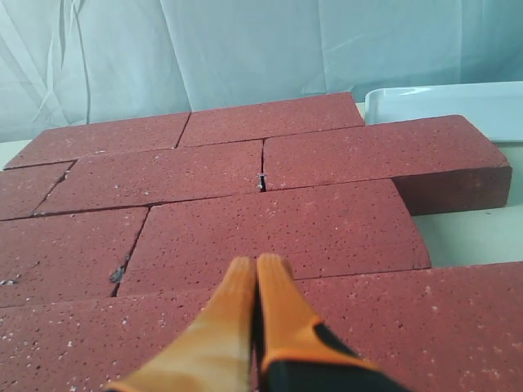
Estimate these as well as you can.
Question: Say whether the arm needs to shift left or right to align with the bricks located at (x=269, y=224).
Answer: Right.

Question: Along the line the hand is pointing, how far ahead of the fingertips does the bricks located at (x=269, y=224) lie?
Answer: Approximately 21.8 cm.

